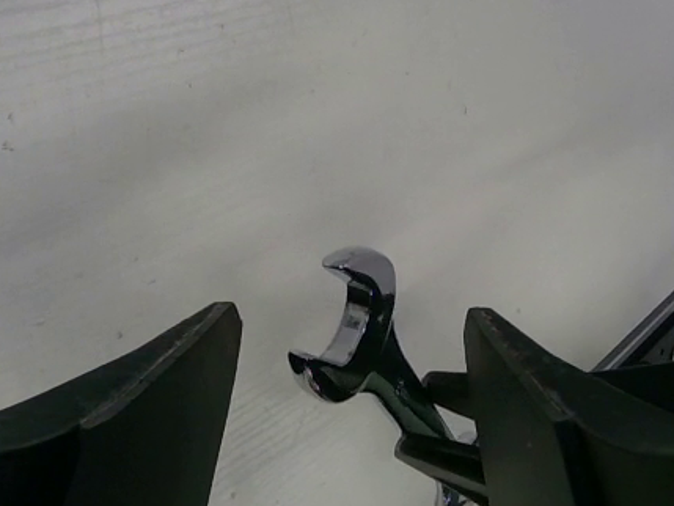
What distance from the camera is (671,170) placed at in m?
0.448

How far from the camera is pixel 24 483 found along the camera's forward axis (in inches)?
2.50

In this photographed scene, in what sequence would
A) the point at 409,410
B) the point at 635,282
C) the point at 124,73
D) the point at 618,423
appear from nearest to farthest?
the point at 618,423, the point at 409,410, the point at 124,73, the point at 635,282

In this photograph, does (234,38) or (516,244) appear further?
(516,244)

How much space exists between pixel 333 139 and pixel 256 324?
7.8 cm

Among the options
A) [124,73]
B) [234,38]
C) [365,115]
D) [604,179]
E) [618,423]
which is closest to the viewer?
[618,423]

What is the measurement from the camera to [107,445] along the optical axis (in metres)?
0.083

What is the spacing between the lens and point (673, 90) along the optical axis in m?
0.422

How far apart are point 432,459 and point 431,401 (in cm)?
1.7

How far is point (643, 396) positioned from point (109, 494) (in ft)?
0.384

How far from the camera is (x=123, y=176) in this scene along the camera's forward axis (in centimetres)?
19.3

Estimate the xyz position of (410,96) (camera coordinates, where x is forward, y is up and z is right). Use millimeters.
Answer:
(263, 67, 32)

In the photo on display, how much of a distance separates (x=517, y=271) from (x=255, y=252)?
0.576 feet

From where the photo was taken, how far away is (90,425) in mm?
79

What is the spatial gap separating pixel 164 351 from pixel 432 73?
198 mm

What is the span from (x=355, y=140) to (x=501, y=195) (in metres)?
0.107

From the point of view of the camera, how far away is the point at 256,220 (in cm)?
22.7

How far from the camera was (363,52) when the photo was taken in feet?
0.792

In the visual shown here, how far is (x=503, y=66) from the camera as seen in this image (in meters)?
0.297

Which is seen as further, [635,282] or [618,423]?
[635,282]

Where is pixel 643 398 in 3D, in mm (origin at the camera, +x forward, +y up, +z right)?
(140, -34, 72)

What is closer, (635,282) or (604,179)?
(604,179)

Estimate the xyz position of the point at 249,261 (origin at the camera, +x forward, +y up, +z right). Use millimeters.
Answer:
(229, -3, -32)
